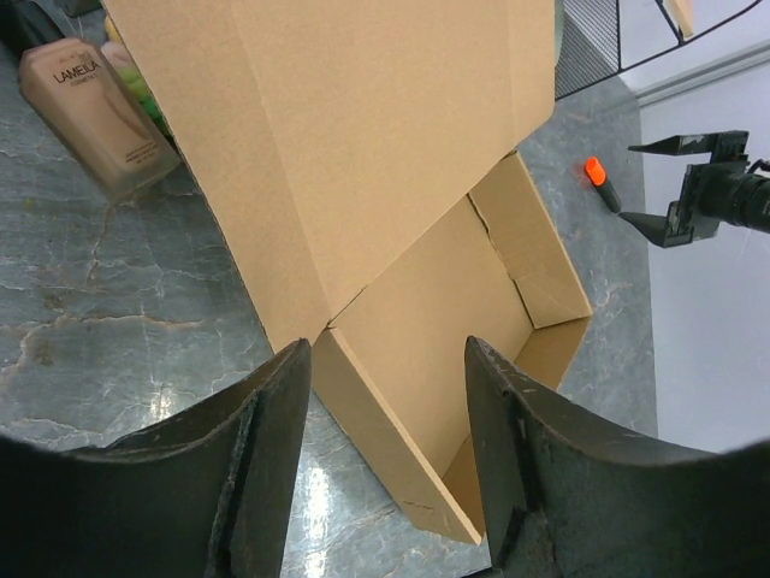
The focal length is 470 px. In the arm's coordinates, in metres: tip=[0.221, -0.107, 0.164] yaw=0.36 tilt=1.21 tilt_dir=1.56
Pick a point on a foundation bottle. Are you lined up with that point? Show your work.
Foundation bottle: at (67, 81)
Going straight down, the gripper lands at: (194, 362)
Error right in the image ≈ -0.077 m
Error up in the image ≈ 0.121 m
Image right, in the arm's axes = (cos(yaw), sin(yaw)) = (cos(0.36), sin(0.36)) = (0.936, 0.352)
Image up, in the arm's axes = (-sin(yaw), cos(yaw)) = (-0.352, 0.936)
Move = error right · image right + error up · image up = -0.077 · (0.936, 0.352) + 0.121 · (-0.352, 0.936) = (-0.115, 0.086) m
Goal = tip + move = (0.221, -0.107) + (-0.115, 0.086) = (0.106, -0.021) m
Distance to move = √((-0.115)² + 0.086²) = 0.144 m
Lined up (within 0.02 m)? 0.144 ≥ 0.02, so no
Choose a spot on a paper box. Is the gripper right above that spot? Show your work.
Paper box: at (338, 125)
Going straight down, the gripper lands at: (194, 362)
Error right in the image ≈ 0.026 m
Error up in the image ≈ 0.113 m
Image right, in the arm's axes = (cos(yaw), sin(yaw)) = (cos(0.36), sin(0.36)) = (0.936, 0.352)
Image up, in the arm's axes = (-sin(yaw), cos(yaw)) = (-0.352, 0.936)
Move = error right · image right + error up · image up = 0.026 · (0.936, 0.352) + 0.113 · (-0.352, 0.936) = (-0.015, 0.115) m
Goal = tip + move = (0.221, -0.107) + (-0.015, 0.115) = (0.206, 0.008) m
Distance to move = √((-0.015)² + 0.115²) = 0.116 m
Lined up (within 0.02 m)? 0.116 ≥ 0.02, so no
